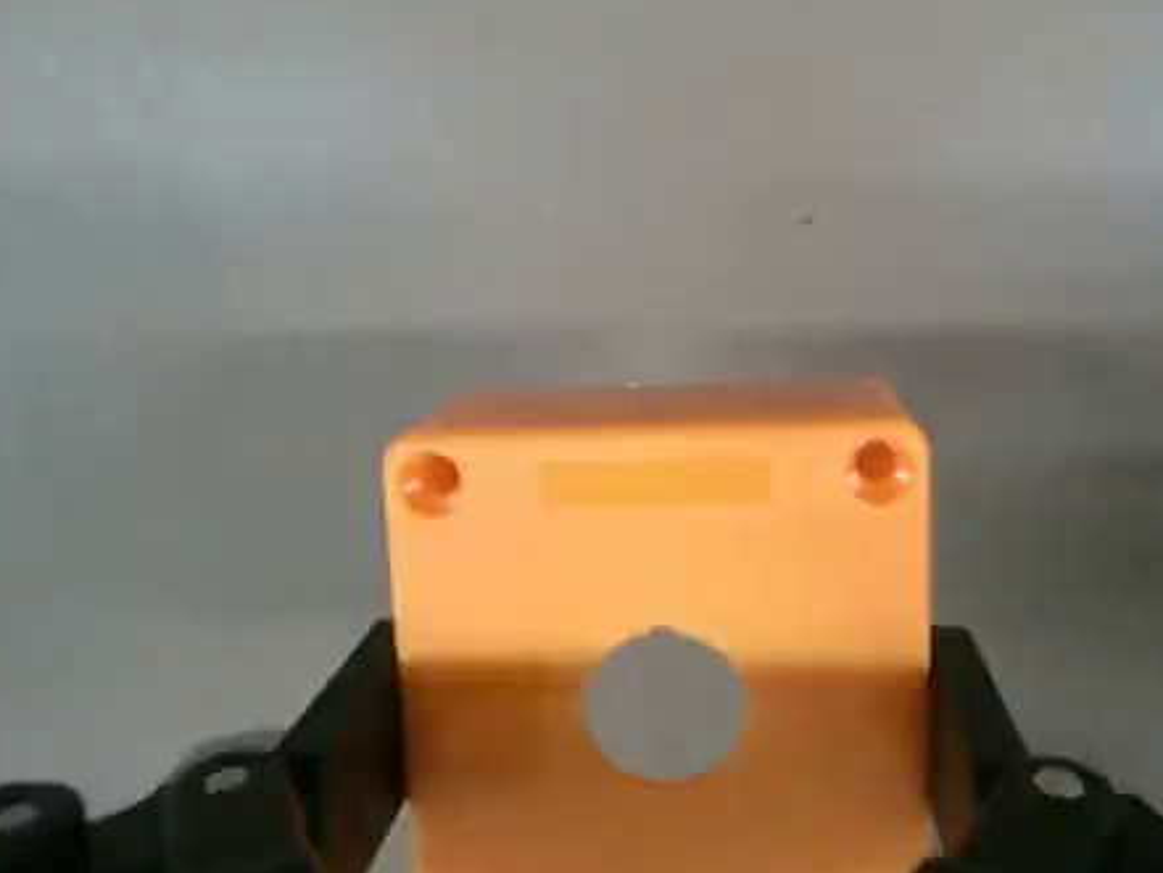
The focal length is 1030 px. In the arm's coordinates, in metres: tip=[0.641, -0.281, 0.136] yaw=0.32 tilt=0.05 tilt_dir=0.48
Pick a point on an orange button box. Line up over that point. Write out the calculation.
Orange button box: at (660, 547)
Spot straight below the gripper: (687, 447)
Gap right in the picture ≈ -0.003 m
Gap up in the picture ≈ 0.024 m, after correcting for the viewing angle (in raw pixels, the point is below the landing spot)
Picture right, in the arm's axes = (cos(yaw), sin(yaw)) = (cos(0.32), sin(0.32)) = (0.949, 0.315)
Picture up, in the arm's axes = (-sin(yaw), cos(yaw)) = (-0.315, 0.949)
Move = gap right * picture right + gap up * picture up = -0.003 * (0.949, 0.315) + 0.024 * (-0.315, 0.949) = (-0.010, 0.022) m
Goal = tip + move = (0.641, -0.281) + (-0.010, 0.022) = (0.631, -0.259) m
Length of the move = sqrt((-0.010)^2 + 0.022^2) = 0.024 m
Already lined up (within 0.02 m)? 0.024 >= 0.02, so no
